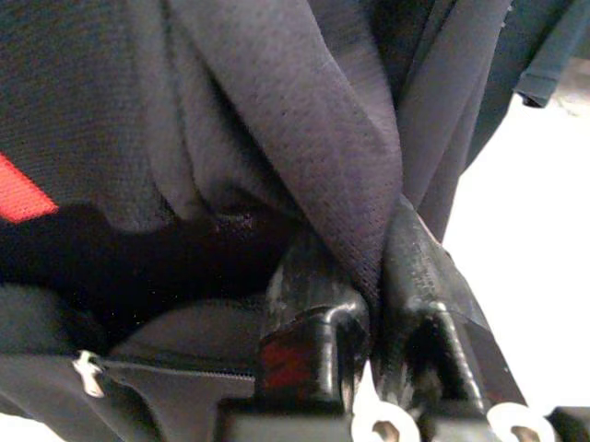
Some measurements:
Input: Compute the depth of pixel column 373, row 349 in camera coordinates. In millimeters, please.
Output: Seen from the camera, pixel column 373, row 349 lies at a depth of 64 millimeters.
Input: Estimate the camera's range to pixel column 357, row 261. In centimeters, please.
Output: Along the camera's viewing axis, pixel column 357, row 261 is 6.0 centimeters out.
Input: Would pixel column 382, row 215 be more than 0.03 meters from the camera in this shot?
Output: Yes.
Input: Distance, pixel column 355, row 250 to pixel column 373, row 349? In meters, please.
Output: The distance of pixel column 355, row 250 from pixel column 373, row 349 is about 0.019 meters.
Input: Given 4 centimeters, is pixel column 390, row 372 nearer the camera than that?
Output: No.
